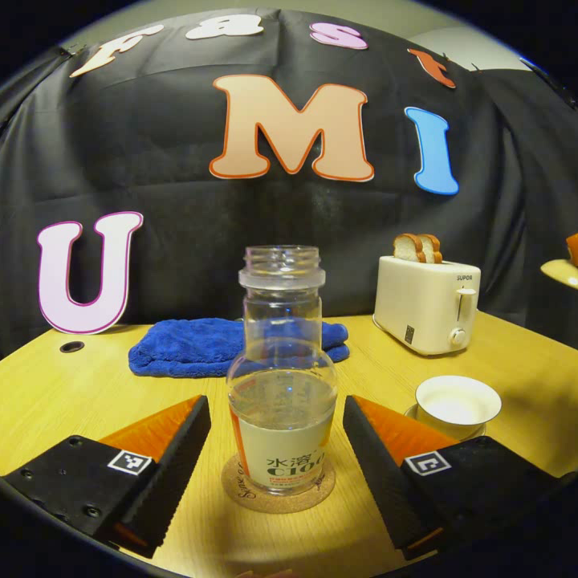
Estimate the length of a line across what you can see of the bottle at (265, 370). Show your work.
Real span ≈ 5.0 cm
Opposite edges: (229, 370), (334, 370)
Span in pixels = 334 - 229 = 105 px
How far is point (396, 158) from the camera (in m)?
0.471
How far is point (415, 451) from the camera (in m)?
0.076
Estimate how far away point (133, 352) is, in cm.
30.9
